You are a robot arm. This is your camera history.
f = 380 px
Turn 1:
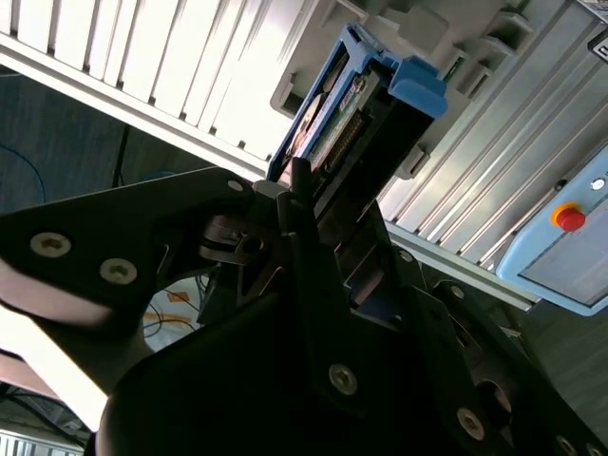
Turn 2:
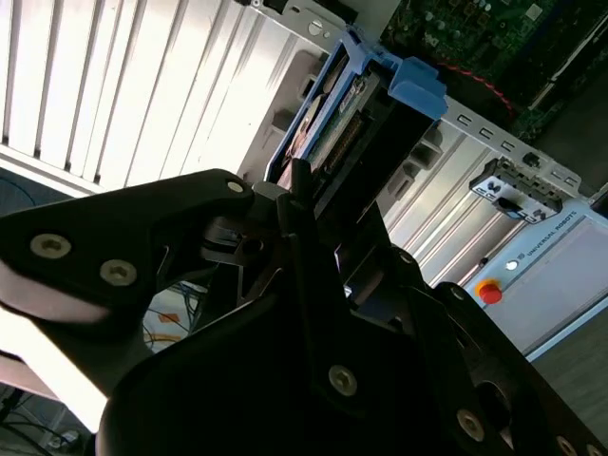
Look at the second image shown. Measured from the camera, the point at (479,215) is 53.2 cm away.
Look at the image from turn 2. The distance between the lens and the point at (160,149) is 49.2 cm.
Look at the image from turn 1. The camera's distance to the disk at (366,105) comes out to 13.3 cm.
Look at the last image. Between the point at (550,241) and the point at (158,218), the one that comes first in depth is the point at (158,218).
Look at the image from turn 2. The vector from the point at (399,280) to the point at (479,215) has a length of 47.7 cm.
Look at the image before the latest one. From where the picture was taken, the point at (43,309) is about 6.6 cm away.
